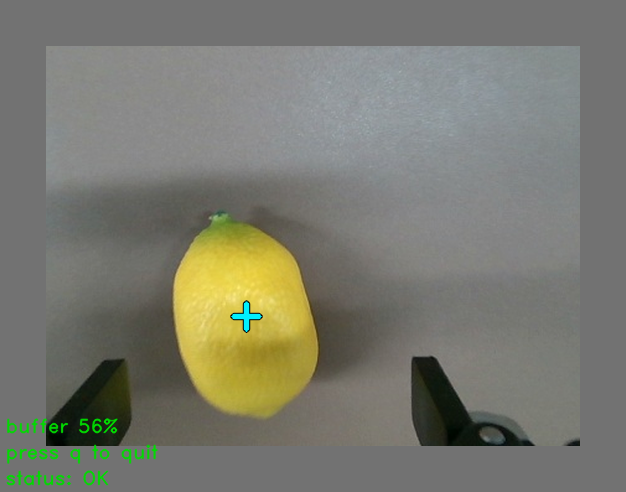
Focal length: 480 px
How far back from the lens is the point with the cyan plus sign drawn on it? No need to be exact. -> about 193 millimetres
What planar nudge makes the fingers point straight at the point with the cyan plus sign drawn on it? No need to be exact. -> left by 12 millimetres and up by 6 millimetres
